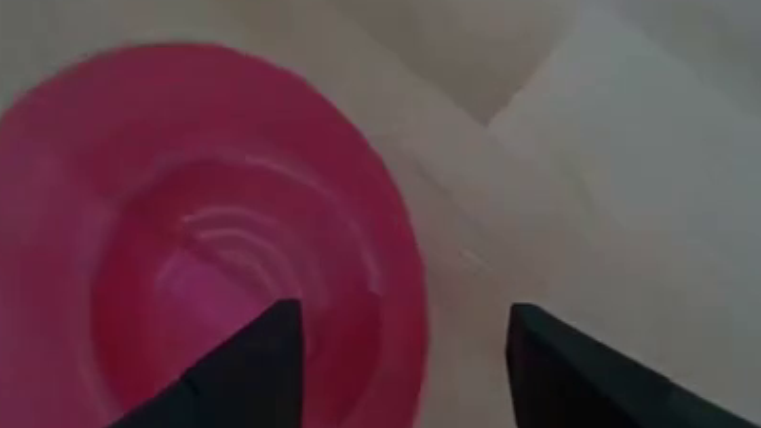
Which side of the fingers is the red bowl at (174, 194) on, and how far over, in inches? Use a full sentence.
For the fingers to line up with the red bowl at (174, 194), the hand should shift 2.4 inches to the left.
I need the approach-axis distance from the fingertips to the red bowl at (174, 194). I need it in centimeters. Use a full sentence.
Along the gripper's pointing direction, the red bowl at (174, 194) lies ahead of the fingertips by 8.0 centimeters.
